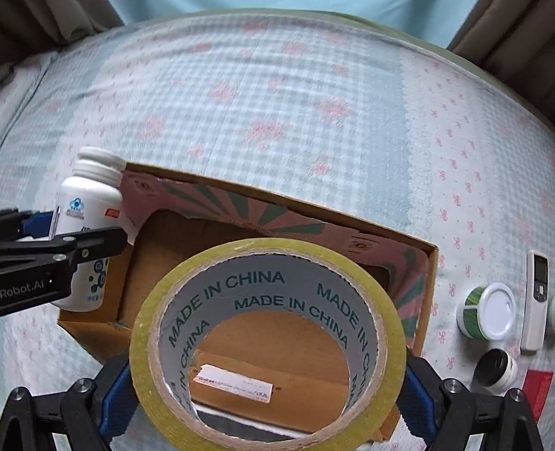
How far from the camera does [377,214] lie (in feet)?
0.98

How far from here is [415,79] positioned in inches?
14.74

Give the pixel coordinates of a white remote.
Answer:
(537, 302)

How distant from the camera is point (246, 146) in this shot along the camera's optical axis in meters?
0.33

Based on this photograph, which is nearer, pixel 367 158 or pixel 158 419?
pixel 158 419

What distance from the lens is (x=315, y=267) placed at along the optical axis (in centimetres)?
10.2

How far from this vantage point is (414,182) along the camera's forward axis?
0.31 metres

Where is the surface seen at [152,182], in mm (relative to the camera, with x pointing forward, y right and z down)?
(241, -124, -46)

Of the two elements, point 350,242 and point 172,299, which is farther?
point 350,242

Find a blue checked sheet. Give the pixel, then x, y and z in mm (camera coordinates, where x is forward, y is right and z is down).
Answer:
[265,103], at (356, -15, -178)

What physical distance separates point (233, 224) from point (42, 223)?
7.63 inches

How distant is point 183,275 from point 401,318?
7.46 inches

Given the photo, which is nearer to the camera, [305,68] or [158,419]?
[158,419]

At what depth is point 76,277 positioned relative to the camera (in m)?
0.12

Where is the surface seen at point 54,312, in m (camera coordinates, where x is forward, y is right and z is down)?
(0.267, -0.325, 0.117)

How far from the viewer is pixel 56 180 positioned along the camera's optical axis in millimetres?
335

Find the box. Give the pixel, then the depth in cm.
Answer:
(430, 289), 17.7 cm

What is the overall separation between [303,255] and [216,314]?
4.9 cm

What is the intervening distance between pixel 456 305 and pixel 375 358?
0.897 feet

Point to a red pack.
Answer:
[540, 387]

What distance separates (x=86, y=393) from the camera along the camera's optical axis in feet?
0.18

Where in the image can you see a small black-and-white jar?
(496, 368)

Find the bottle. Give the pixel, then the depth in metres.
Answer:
(86, 202), 0.129 metres
